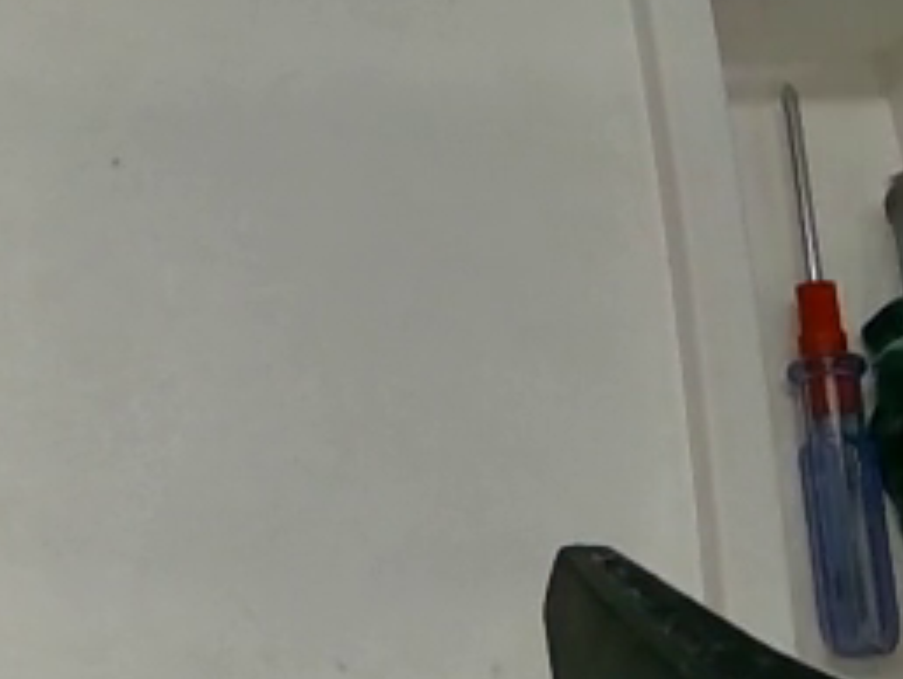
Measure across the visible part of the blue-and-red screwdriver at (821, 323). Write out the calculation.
Real span ≈ 16.2 cm
Edge pixels: (792, 88), (863, 654)
Apparent span = √((863 - 792)² + (654 - 88)²) = 570 px
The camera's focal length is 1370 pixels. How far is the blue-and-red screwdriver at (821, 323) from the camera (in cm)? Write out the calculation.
Distance = focal length × real span / apparent span = 1370 × 16.2 / 570 = 38.9 cm
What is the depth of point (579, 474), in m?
0.293
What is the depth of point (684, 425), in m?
0.296
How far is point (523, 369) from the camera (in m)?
0.300
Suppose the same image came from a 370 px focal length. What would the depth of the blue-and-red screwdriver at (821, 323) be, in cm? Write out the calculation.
Distance = focal length × real span / apparent span = 370 × 16.2 / 570 = 10.5 cm
